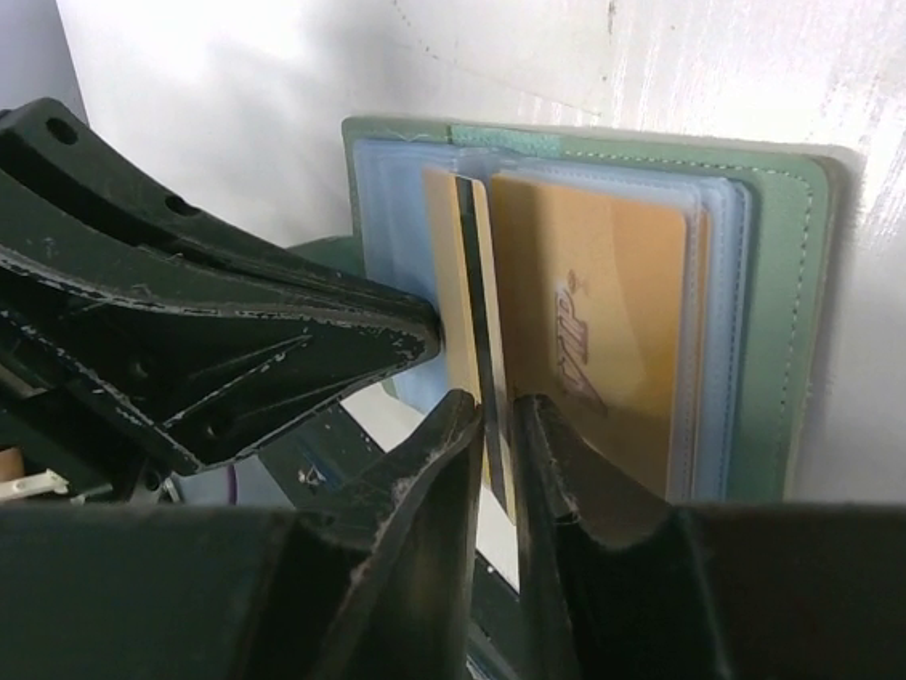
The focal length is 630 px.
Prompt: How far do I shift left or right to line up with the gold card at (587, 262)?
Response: right: 1.9 cm

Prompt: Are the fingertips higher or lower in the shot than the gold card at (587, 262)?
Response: lower

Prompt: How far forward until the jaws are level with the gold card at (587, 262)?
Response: approximately 1.4 cm

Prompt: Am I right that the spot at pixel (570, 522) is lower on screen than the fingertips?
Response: yes

